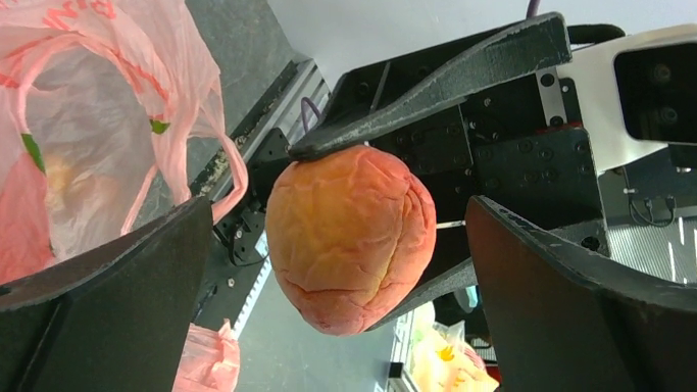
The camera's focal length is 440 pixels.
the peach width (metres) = 0.06
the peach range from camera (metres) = 0.14
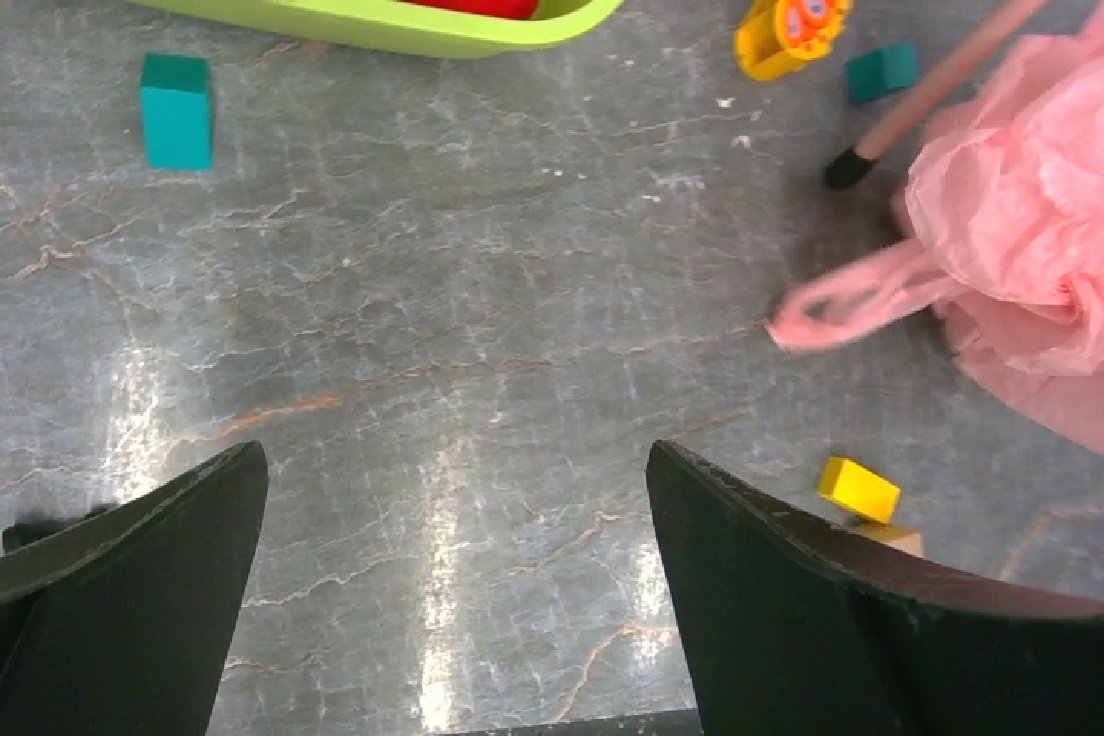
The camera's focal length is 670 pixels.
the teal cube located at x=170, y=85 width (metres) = 0.03
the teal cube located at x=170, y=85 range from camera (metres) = 0.27
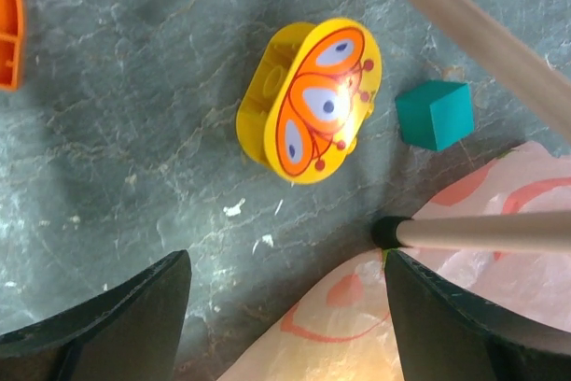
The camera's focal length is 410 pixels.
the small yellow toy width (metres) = 0.05
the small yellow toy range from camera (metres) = 0.15
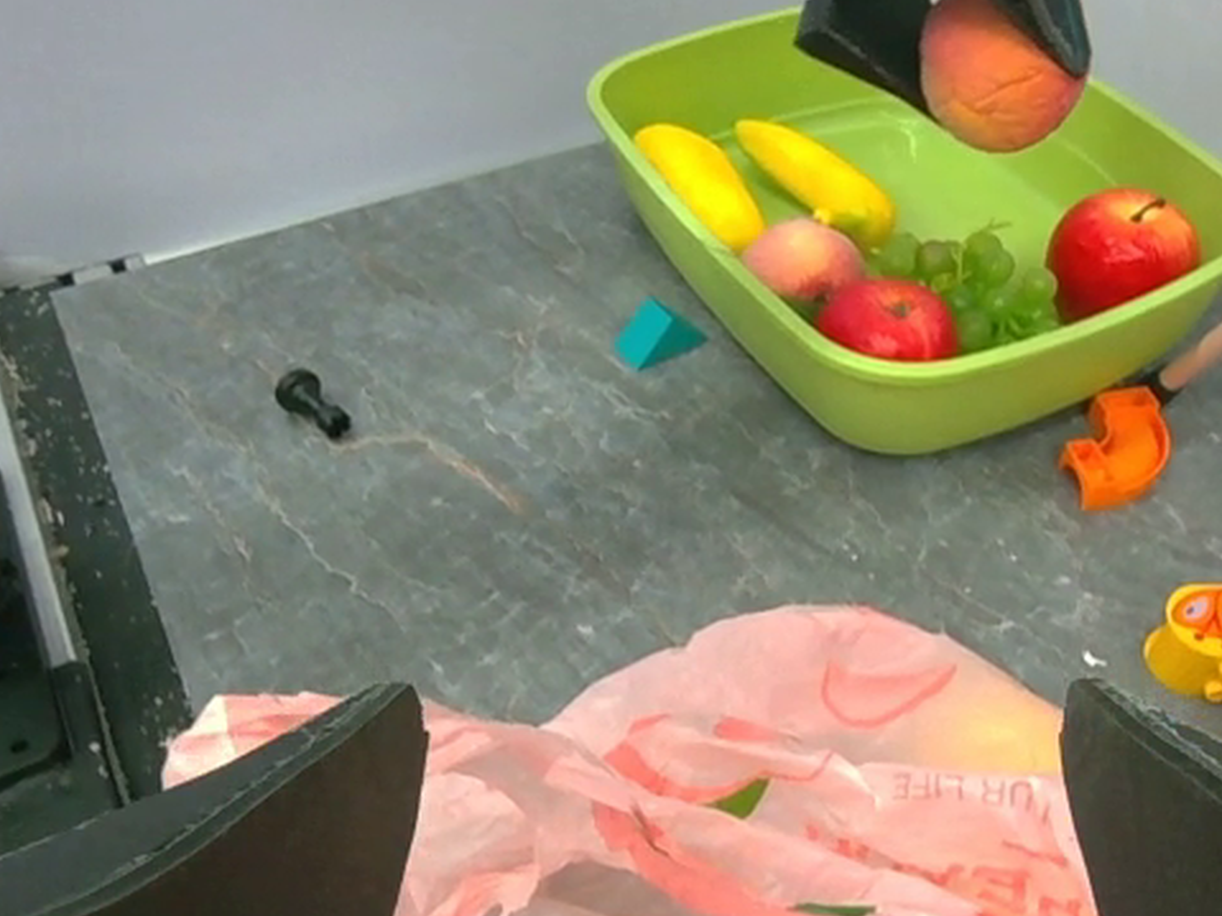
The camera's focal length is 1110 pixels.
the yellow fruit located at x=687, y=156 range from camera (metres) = 0.65
